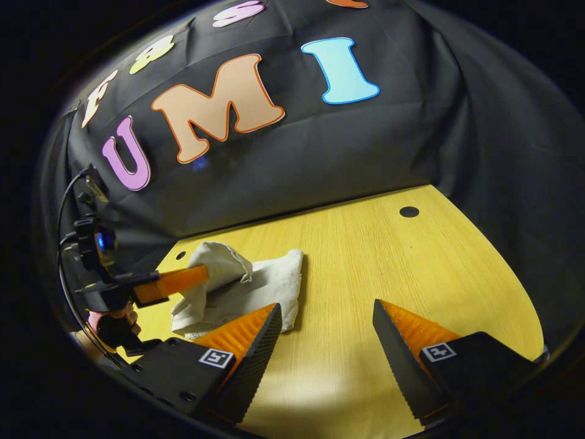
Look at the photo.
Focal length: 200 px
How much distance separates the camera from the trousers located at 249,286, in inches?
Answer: ~16.0 inches
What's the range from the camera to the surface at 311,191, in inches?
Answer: ~23.2 inches
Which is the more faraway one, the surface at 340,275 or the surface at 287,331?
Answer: The surface at 340,275
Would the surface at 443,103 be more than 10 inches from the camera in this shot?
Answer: Yes
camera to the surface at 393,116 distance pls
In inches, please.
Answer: ~16.5 inches
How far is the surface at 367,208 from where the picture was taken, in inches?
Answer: ~21.2 inches
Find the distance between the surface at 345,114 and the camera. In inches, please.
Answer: ~17.5 inches
